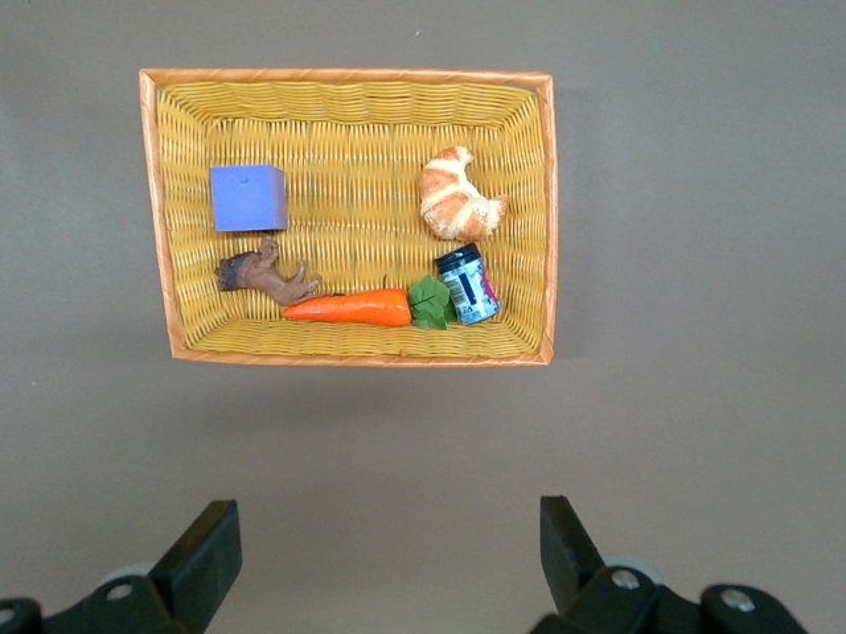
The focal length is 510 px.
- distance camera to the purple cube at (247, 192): 19 inches
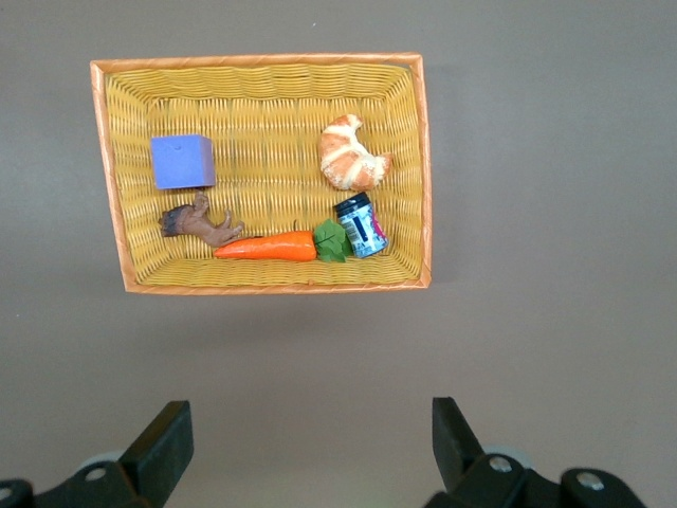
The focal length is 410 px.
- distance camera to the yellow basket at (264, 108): 21 inches
